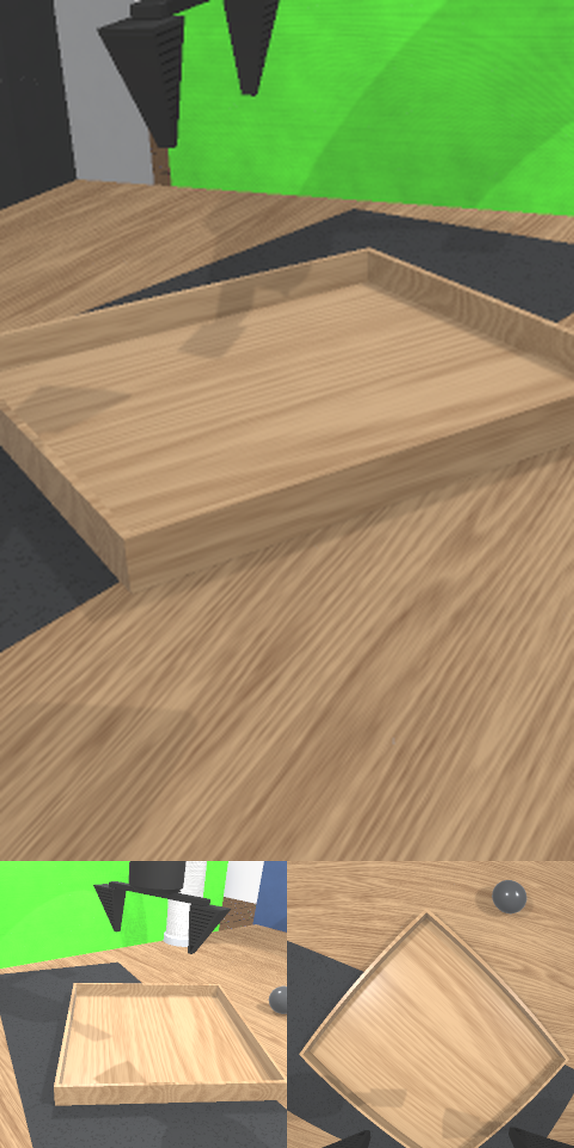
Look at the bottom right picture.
Could you estimate how far the point at (526, 1026) is from the camera, in mm?
About 274mm
is the tray at (434, 1045) further away than 600mm from cam
(Y/N)
N
how far apart the ball at (508, 897) and the tray at (434, 1045)
Report lengths in mm.
About 196mm
Can you estimate how far the point at (382, 865) is from the point at (331, 986), in mm?
About 176mm
Where along the depth axis is the point at (410, 977), counting from the camera, in mm?
About 270mm
Give me the depth of the ball at (508, 897). Report lengths in mm.
About 231mm
